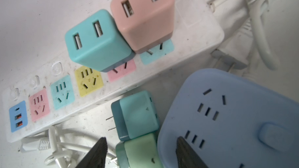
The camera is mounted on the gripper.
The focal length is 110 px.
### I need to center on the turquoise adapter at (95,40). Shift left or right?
left

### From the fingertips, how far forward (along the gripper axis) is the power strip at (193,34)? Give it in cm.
5 cm

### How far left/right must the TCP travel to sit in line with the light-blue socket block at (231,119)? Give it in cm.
right by 7 cm

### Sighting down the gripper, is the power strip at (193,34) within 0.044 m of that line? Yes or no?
no

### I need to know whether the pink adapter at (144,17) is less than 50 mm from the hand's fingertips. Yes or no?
no

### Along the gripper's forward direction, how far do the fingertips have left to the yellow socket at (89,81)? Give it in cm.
6 cm

